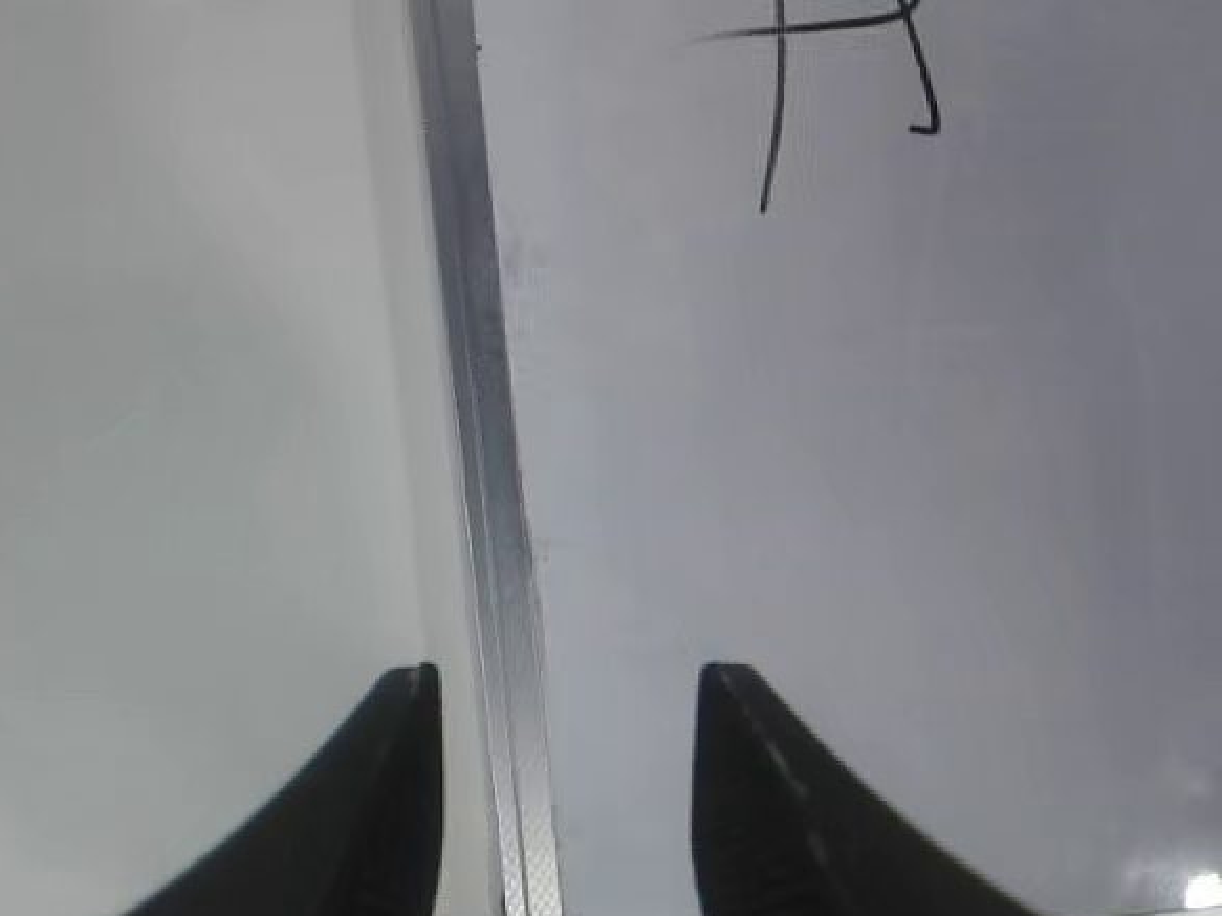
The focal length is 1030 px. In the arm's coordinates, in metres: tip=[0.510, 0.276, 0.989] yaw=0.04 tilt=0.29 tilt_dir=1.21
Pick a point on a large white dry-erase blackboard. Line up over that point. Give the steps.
Large white dry-erase blackboard: at (870, 439)
Spot straight below the gripper: (488, 517)
Error right in the image ≈ 0.121 m
Error up in the image ≈ 0.023 m
Image right, in the arm's axes = (cos(yaw), sin(yaw)) = (cos(0.04), sin(0.04)) = (0.999, 0.040)
Image up, in the arm's axes = (-sin(yaw), cos(yaw)) = (-0.040, 0.999)
Move = error right · image right + error up · image up = 0.121 · (0.999, 0.040) + 0.023 · (-0.040, 0.999) = (0.120, 0.028) m
Goal = tip + move = (0.510, 0.276) + (0.120, 0.028) = (0.630, 0.304) m
Distance to move = √(0.120² + 0.028²) = 0.123 m
Lined up before moving (within 0.02 m)? 0.123 ≥ 0.02, so no
